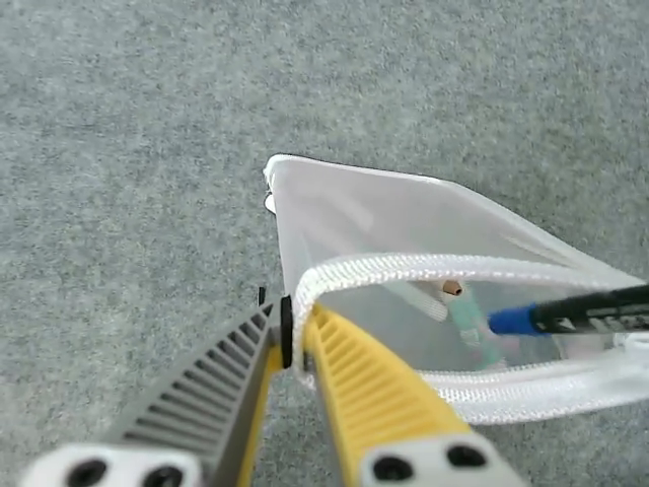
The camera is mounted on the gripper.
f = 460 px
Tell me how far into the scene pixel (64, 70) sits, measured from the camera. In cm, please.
approx. 30.2 centimeters
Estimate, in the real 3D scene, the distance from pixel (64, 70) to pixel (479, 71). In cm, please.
approx. 29.0 centimeters
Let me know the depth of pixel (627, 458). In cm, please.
approx. 32.1 centimeters
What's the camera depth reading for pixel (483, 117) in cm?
approx. 34.1 centimeters
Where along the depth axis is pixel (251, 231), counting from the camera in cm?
approx. 30.5 centimeters
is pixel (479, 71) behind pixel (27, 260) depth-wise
yes
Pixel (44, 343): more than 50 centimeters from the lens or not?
no
